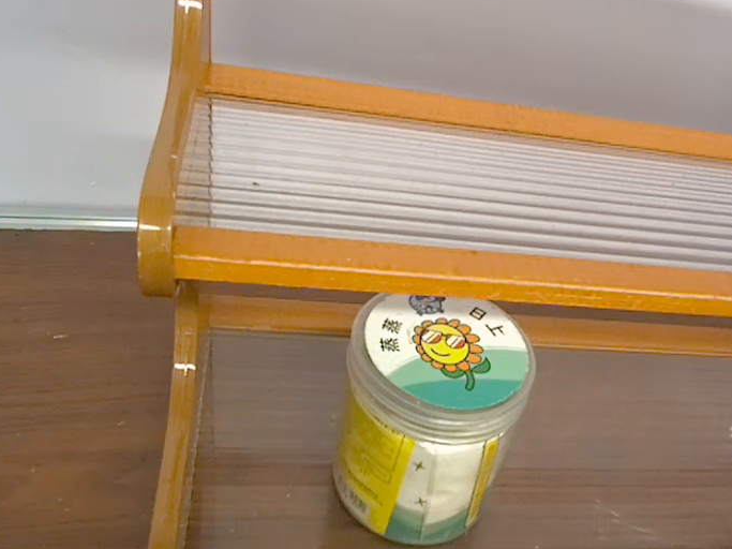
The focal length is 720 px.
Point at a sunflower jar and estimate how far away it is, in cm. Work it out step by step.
Position in the image: (435, 354)
Endpoints: (345, 410), (511, 429)
Apparent size = √((511 − 345)² + (429 − 410)²) = 167 px
Real size ≈ 7.3 cm
Distance from the camera = focal length × real size ÷ apparent size = 720 × 7.3 ÷ 167 = 31.5 cm
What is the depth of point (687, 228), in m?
0.33
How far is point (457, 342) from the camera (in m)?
0.32
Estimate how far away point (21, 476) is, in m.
0.35
